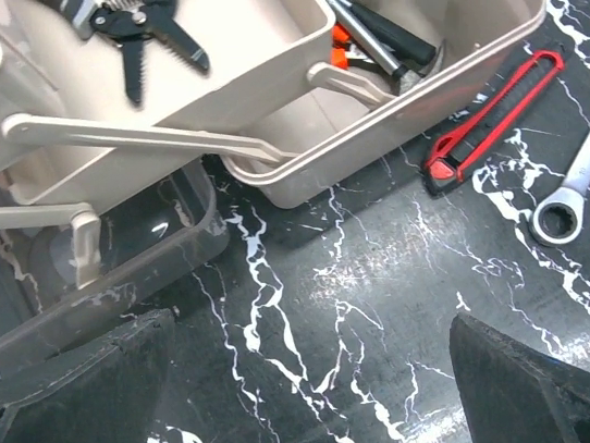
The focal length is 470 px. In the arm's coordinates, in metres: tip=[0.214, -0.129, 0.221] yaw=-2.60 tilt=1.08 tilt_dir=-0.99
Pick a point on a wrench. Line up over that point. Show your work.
Wrench: at (557, 212)
Going straight down, the gripper lands at: (331, 346)
Offset right in the picture ≈ 0.175 m
Offset up in the picture ≈ 0.100 m
Picture right, in the arm's axes = (cos(yaw), sin(yaw)) = (cos(-2.60), sin(-2.60)) = (-0.857, -0.516)
Picture up, in the arm's axes = (-sin(yaw), cos(yaw)) = (0.516, -0.857)
Move = offset right · picture right + offset up · picture up = 0.175 · (-0.857, -0.516) + 0.100 · (0.516, -0.857) = (-0.098, -0.176) m
Target = tip + move = (0.214, -0.129) + (-0.098, -0.176) = (0.116, -0.305) m
Length of the move = √((-0.098)² + (-0.176)²) = 0.201 m
Lined up already (within 0.02 m)? 0.201 ≥ 0.02, so no
